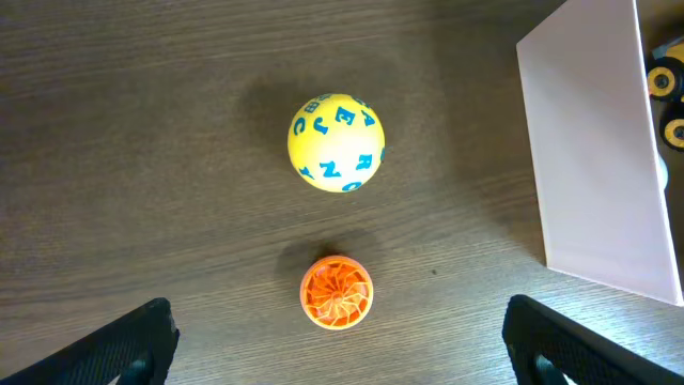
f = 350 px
viewer distance to the spot at pixel (655, 183):
7.1 inches.
the spot at pixel (339, 308) observed depth:
9.5 inches.
the spot at pixel (189, 242) camera range:
10.5 inches.
sensor-to-spot at pixel (152, 232) distance:
10.5 inches.
distance from camera to the spot at pixel (233, 132):
10.7 inches.
distance between the spot at pixel (152, 232) and the spot at pixel (655, 183):
12.8 inches.
